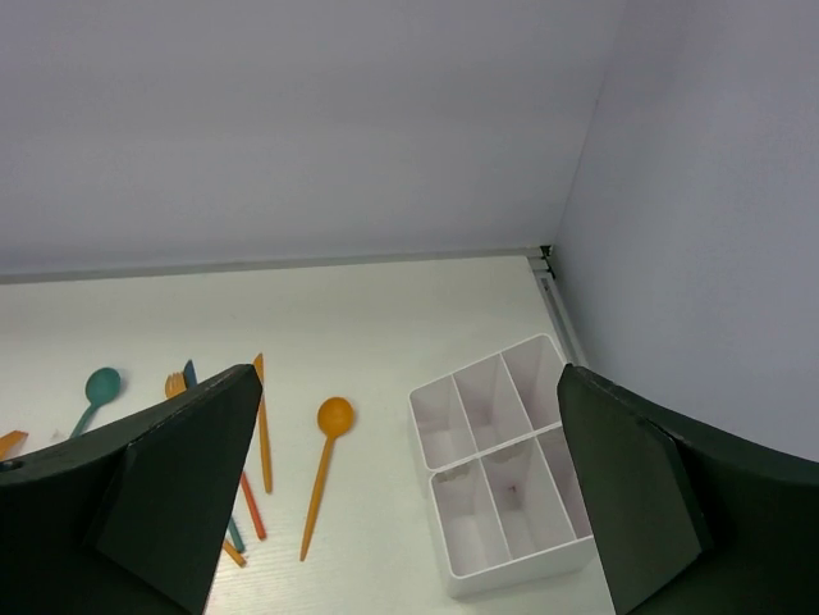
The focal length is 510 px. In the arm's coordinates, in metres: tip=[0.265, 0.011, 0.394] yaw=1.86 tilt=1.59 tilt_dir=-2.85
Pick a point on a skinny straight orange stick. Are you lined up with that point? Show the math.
Skinny straight orange stick: pixel (254, 518)
Going straight down, the gripper lands: below the picture
Offset right in the picture ≈ -0.148 m
Offset up in the picture ≈ 0.095 m
Picture right, in the arm's axes = (cos(yaw), sin(yaw)) = (cos(1.86), sin(1.86)) = (-0.285, 0.958)
Picture up, in the arm's axes = (-sin(yaw), cos(yaw)) = (-0.958, -0.285)
Move = offset right × picture right + offset up × picture up = -0.148 × (-0.285, 0.958) + 0.095 × (-0.958, -0.285) = (-0.049, -0.169) m
Target = tip + move = (0.265, 0.011) + (-0.049, -0.169) = (0.216, -0.158) m
Distance to move = √((-0.049)² + (-0.169)²) = 0.176 m
Lined up (within 0.02 m)? 0.176 ≥ 0.02, so no
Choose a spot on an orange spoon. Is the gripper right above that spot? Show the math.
Orange spoon: pixel (337, 415)
Going straight down, the gripper lands: below the picture
Offset right in the picture ≈ -0.075 m
Offset up in the picture ≈ 0.210 m
Picture right, in the arm's axes = (cos(yaw), sin(yaw)) = (cos(1.86), sin(1.86)) = (-0.285, 0.958)
Picture up, in the arm's axes = (-sin(yaw), cos(yaw)) = (-0.958, -0.285)
Move = offset right × picture right + offset up × picture up = -0.075 × (-0.285, 0.958) + 0.210 × (-0.958, -0.285) = (-0.180, -0.132) m
Target = tip + move = (0.265, 0.011) + (-0.180, -0.132) = (0.085, -0.121) m
Distance to move = √((-0.180)² + (-0.132)²) = 0.223 m
Lined up (within 0.02 m)? 0.223 ≥ 0.02, so no
